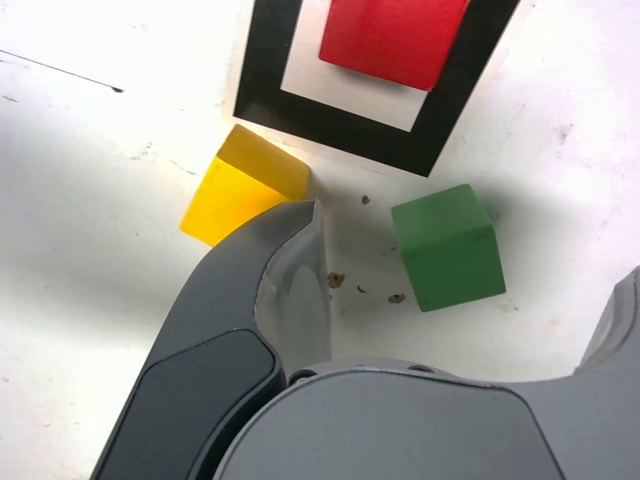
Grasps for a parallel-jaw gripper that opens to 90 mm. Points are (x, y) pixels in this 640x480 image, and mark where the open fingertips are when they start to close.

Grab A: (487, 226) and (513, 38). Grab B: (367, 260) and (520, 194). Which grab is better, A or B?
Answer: B

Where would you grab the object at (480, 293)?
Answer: [[381, 253], [504, 216]]

